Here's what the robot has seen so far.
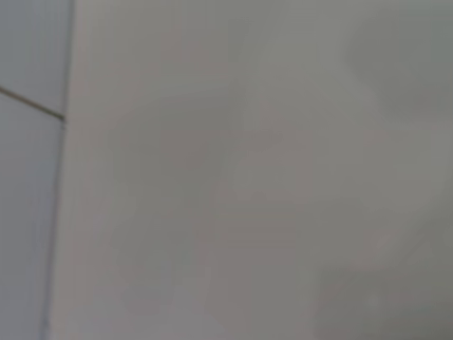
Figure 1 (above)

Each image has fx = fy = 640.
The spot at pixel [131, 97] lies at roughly 434 millimetres from the camera.
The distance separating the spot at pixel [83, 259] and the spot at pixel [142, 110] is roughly 105 millimetres.
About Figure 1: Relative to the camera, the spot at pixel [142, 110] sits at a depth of 425 millimetres.
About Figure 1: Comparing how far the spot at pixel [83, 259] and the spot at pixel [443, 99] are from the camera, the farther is the spot at pixel [83, 259].
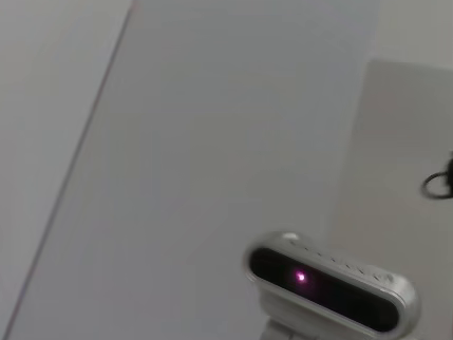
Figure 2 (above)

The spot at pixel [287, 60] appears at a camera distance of 969 millimetres.
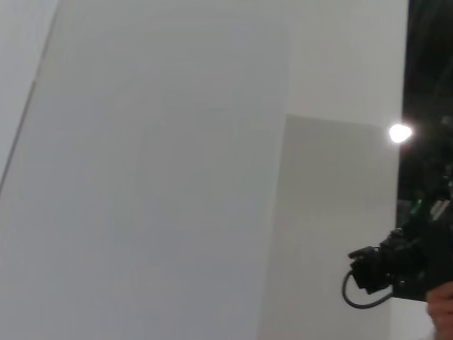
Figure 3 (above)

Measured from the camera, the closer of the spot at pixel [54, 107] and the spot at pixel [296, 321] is the spot at pixel [54, 107].
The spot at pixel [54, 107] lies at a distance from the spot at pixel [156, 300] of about 320 millimetres.
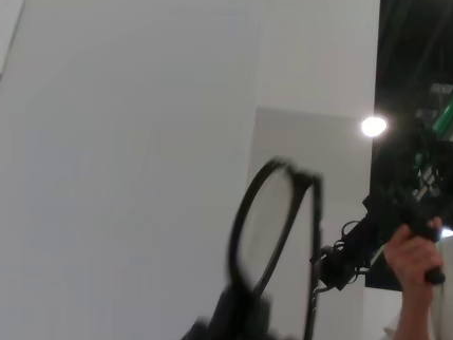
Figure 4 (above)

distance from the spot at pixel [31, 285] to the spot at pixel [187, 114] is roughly 323 millimetres
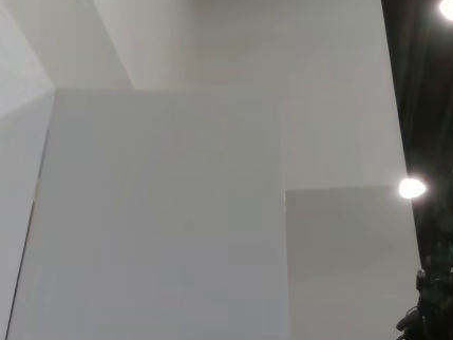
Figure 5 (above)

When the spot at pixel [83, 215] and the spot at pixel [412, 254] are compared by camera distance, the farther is the spot at pixel [412, 254].
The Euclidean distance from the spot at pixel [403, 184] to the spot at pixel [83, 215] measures 1326 millimetres.
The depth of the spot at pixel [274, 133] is 1015 millimetres.
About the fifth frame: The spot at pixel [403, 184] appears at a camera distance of 2027 millimetres.
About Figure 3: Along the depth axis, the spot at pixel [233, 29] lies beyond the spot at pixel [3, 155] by 136 millimetres.
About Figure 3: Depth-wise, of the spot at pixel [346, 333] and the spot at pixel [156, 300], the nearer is the spot at pixel [156, 300].
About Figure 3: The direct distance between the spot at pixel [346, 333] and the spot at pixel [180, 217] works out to 1025 millimetres.
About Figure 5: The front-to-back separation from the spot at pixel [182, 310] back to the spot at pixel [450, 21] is 2555 millimetres.
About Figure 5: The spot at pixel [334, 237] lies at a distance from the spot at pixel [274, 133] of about 1030 millimetres.
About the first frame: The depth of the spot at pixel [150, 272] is 389 millimetres.
